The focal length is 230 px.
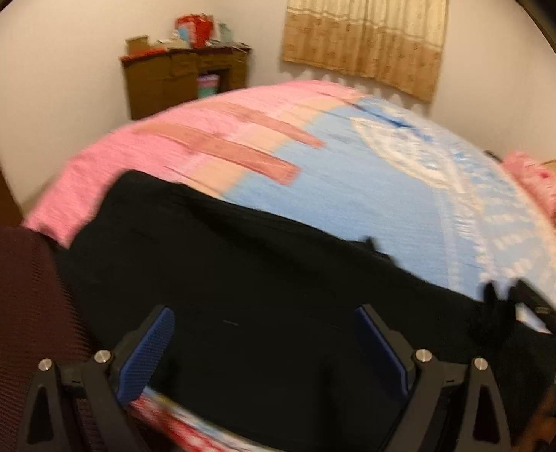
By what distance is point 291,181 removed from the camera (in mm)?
267

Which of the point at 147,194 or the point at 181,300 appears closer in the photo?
the point at 181,300

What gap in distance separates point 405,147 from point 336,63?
1898 millimetres

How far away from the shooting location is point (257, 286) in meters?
0.16

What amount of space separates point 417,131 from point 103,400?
89.0 centimetres

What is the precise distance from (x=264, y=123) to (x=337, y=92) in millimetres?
706

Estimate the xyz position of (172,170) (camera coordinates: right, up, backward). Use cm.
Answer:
(-12.2, 6.7, -24.9)

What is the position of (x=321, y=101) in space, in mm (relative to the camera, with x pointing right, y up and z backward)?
(120, 336, -557)

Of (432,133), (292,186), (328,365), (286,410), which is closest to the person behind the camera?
(286,410)

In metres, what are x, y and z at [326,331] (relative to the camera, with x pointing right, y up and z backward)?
(0.033, -0.069, -0.141)

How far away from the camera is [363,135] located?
0.44 metres

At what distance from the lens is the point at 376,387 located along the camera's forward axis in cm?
11.9

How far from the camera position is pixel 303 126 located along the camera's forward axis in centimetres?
39.3

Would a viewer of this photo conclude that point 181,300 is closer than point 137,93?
Yes

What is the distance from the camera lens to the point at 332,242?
0.592 feet

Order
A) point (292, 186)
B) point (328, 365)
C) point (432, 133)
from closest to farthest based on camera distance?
point (328, 365) → point (292, 186) → point (432, 133)

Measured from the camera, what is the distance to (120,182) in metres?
0.19

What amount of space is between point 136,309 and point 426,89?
245.1 centimetres

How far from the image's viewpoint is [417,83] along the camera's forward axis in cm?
156.2

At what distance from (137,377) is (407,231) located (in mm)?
269

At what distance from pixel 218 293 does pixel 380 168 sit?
0.32m

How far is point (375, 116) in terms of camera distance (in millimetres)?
640

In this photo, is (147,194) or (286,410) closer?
(286,410)
